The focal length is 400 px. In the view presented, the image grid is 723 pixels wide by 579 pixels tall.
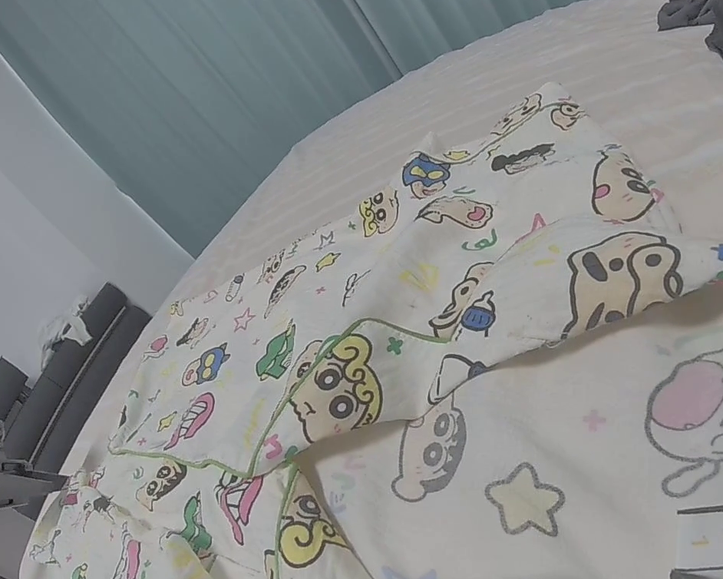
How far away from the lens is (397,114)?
72.0cm

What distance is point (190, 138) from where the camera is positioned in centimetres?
198.6

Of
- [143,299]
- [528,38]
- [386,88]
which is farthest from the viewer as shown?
[143,299]

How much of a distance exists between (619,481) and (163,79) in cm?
221.7

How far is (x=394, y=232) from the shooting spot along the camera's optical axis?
0.982 ft

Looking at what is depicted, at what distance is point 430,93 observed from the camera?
708 mm

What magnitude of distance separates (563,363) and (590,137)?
0.554ft

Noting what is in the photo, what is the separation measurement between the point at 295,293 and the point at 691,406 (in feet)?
0.904

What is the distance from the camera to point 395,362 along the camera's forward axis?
0.552 ft

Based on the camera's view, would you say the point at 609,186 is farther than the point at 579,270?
Yes

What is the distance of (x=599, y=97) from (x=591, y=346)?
0.884 ft

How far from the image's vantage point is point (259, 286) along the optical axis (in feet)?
1.315

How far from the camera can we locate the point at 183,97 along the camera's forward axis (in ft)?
5.997

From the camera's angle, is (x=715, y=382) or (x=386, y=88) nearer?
(x=715, y=382)

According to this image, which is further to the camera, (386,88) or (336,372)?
(386,88)

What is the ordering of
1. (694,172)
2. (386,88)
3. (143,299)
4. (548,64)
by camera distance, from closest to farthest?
(694,172) → (548,64) → (386,88) → (143,299)

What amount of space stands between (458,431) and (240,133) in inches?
80.23

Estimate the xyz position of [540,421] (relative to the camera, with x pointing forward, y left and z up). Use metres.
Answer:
(0.109, -0.055, -0.040)

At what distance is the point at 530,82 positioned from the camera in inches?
16.72

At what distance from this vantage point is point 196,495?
192mm

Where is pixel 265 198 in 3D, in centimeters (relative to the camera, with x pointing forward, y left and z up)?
(88.5, 20.6, 19.6)

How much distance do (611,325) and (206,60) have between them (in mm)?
2015

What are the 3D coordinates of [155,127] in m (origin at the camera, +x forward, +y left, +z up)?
(1.961, 1.043, 0.828)
